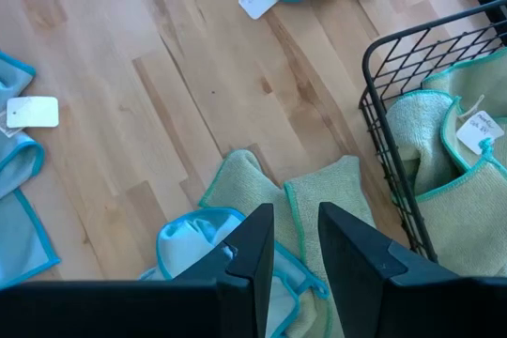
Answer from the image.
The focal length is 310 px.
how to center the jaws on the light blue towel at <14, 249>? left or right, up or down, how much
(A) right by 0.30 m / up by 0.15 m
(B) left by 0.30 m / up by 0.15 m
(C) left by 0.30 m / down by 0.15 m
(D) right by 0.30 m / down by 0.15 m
C
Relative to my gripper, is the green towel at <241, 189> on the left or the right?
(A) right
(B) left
B
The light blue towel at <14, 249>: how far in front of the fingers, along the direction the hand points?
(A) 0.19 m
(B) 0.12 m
A
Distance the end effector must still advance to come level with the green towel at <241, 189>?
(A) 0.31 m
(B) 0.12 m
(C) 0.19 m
C
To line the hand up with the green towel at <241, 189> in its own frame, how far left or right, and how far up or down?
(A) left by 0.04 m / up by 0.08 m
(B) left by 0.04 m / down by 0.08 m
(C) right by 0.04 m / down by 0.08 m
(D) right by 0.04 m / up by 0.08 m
B
